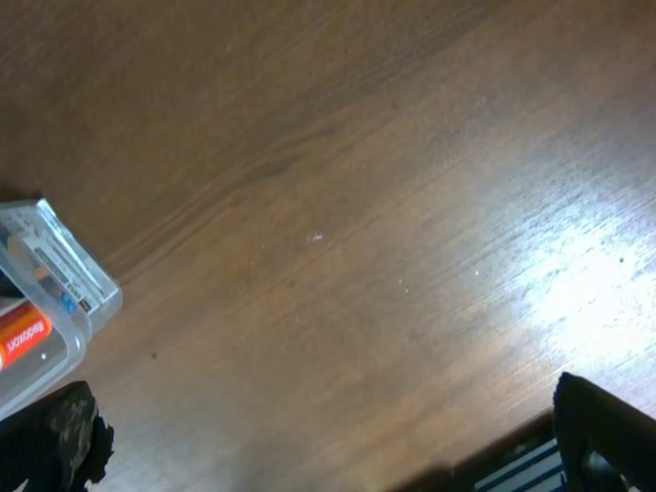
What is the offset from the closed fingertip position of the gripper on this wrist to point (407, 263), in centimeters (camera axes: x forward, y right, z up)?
(27.3, 7.0, 2.0)

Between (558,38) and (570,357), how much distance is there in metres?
0.259

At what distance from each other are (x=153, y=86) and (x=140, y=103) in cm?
1.6

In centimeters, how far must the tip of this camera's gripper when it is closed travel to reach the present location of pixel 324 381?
30.9

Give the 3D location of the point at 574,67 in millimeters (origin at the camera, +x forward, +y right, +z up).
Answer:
(335, 183, 132)

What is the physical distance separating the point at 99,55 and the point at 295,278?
0.227 m

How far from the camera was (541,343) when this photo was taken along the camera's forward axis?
0.389 metres

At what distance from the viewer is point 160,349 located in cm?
38.1

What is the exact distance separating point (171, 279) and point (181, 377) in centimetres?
9.2

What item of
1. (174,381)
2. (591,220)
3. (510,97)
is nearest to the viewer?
(510,97)

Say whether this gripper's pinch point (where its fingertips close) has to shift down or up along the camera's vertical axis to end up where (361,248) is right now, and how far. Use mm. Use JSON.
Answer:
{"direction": "up", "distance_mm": 33}

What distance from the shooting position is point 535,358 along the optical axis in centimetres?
39.2

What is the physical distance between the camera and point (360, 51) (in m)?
0.327

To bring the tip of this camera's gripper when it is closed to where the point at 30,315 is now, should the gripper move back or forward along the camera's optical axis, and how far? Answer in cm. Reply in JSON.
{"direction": "forward", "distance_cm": 18.1}

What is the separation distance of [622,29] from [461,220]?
0.583 feet

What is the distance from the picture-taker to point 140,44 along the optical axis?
32.1 centimetres

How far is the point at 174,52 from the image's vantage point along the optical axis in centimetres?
32.3

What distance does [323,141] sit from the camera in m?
0.342

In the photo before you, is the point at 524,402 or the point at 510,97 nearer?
the point at 510,97

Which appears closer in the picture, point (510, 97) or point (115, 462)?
point (510, 97)

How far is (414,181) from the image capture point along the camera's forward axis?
0.352 metres

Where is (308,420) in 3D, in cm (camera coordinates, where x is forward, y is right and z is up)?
(40.1, -1.8, -15.8)

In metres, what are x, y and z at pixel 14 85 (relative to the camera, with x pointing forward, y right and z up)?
(0.325, -0.240, 0.123)

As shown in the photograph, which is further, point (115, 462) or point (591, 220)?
point (115, 462)

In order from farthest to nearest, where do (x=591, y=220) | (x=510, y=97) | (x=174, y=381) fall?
(x=174, y=381)
(x=591, y=220)
(x=510, y=97)

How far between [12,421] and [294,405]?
1.141 ft

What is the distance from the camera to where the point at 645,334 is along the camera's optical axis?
0.389 metres
